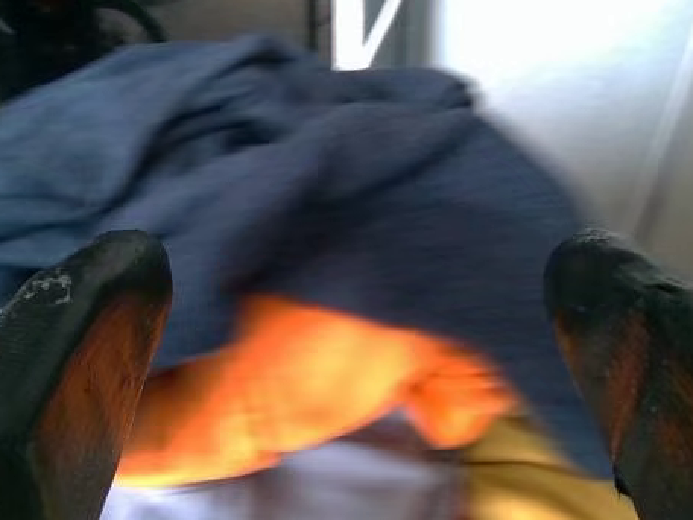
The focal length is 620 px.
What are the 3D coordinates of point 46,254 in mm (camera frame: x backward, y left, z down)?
(-160, 79, -1)

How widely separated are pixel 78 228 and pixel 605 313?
0.133 metres

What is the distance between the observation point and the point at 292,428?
6.48 inches

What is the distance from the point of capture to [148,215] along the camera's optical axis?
0.514 feet

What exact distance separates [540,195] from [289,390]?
0.086m

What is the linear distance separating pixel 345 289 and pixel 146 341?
0.244 feet

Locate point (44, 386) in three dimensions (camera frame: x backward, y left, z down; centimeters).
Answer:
(-6.2, 3.0, 1.3)

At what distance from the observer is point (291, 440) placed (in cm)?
16.5

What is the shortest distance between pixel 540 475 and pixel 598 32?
599 millimetres

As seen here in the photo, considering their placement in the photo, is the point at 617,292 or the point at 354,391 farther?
the point at 354,391

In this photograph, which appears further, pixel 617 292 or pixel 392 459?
pixel 392 459

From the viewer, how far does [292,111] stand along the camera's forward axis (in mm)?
193

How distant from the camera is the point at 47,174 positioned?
175 millimetres

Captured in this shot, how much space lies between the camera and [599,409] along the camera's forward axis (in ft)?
0.295

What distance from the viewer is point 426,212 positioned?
168 mm

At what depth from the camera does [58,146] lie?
18.2 centimetres

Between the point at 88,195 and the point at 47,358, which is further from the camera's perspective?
the point at 88,195

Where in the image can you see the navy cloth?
[289, 186]
